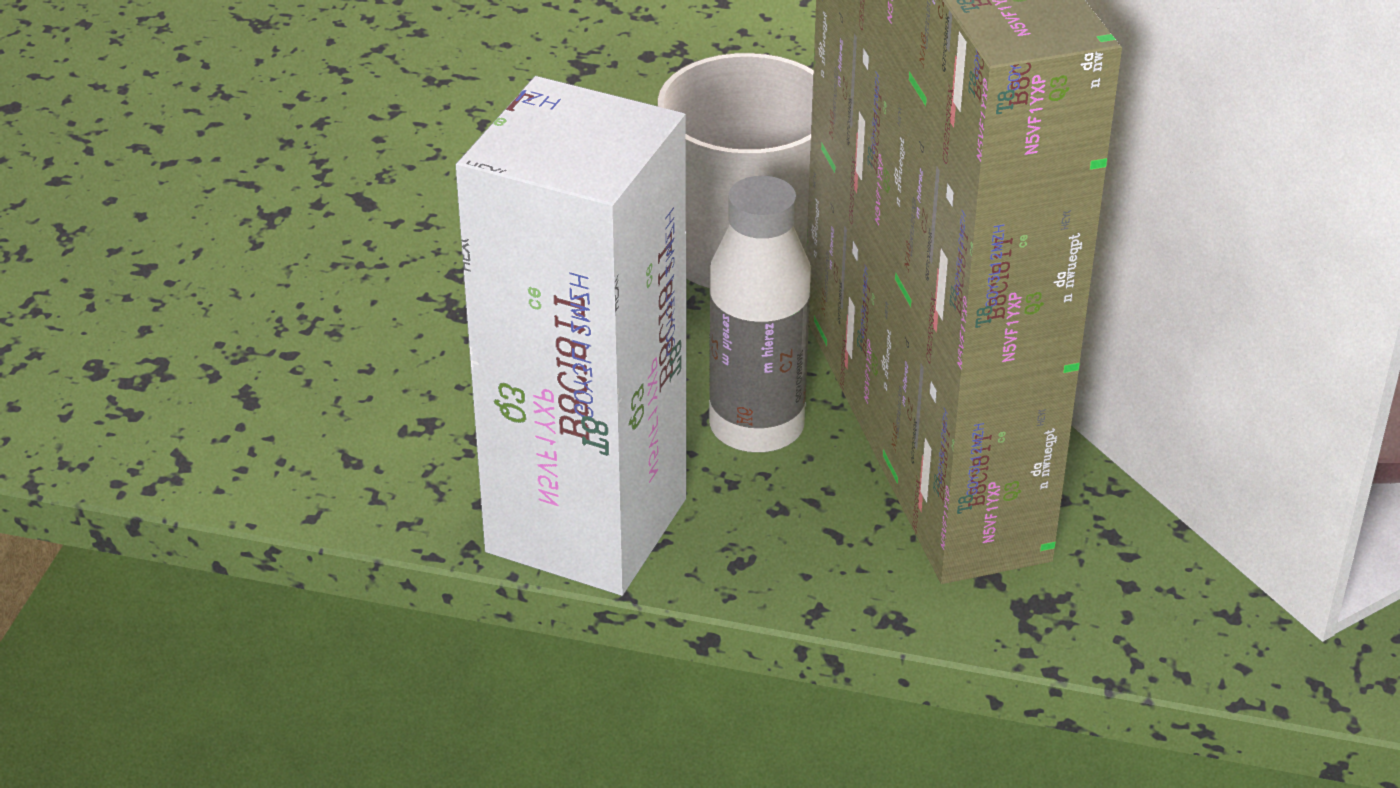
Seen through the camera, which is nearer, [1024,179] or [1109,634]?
[1024,179]

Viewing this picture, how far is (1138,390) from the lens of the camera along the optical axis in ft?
3.648

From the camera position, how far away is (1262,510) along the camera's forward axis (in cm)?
106.5

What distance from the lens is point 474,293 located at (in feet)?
3.291

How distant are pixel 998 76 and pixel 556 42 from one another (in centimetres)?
55.8

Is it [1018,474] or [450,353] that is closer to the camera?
[1018,474]

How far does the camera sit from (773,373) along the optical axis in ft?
3.689

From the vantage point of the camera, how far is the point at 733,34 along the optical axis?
143.6cm

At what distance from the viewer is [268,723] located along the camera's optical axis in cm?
201.9

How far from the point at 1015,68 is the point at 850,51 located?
0.173 m

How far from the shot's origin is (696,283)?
1.254m

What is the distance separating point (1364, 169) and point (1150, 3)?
12.6cm

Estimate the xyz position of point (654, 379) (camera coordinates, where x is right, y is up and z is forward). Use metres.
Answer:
(-0.020, 0.006, 1.043)

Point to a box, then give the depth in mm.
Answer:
(577, 328), 991 mm

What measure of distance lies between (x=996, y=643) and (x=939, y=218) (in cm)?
19.4

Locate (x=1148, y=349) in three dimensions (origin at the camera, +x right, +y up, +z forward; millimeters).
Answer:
(202, 20, 1094)

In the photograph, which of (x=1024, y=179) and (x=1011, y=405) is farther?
(x=1011, y=405)

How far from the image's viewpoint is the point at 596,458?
1.033 meters
